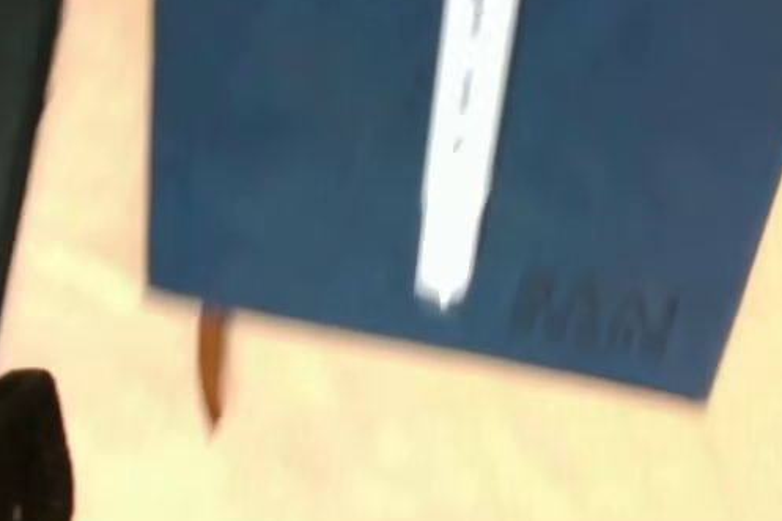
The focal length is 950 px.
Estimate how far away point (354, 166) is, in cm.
24.0
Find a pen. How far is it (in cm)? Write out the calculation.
Location: (477, 51)
Edge pixels: (439, 53), (508, 63)
Size in the image = sqrt((508 - 439)^2 + (63 - 53)^2) = 70 px
Actual size ≈ 1.6 cm
Distance from the camera = focal length * actual size / size in the image = 950 * 1.6 / 70 = 21.7 cm
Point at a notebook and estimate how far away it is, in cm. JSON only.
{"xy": [290, 95], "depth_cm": 23.5}
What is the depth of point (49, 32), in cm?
24.9
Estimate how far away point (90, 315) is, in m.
0.284
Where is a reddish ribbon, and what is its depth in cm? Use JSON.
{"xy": [210, 369], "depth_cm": 28.6}
